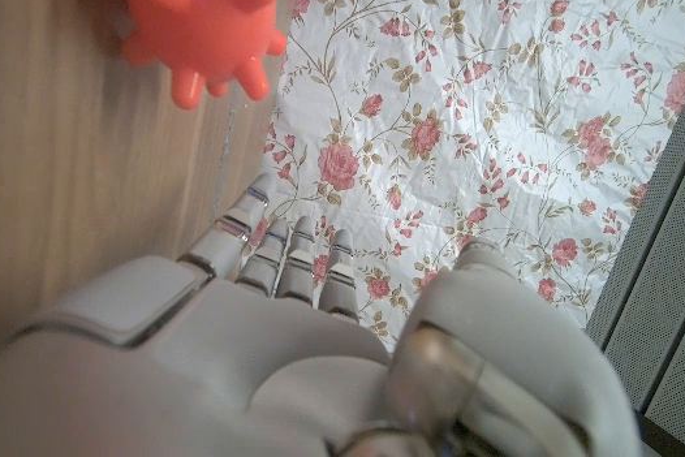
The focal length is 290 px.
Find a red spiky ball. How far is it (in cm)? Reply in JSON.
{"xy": [203, 37], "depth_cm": 9.3}
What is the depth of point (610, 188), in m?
0.625
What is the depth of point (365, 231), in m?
0.583
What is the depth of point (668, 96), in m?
0.594
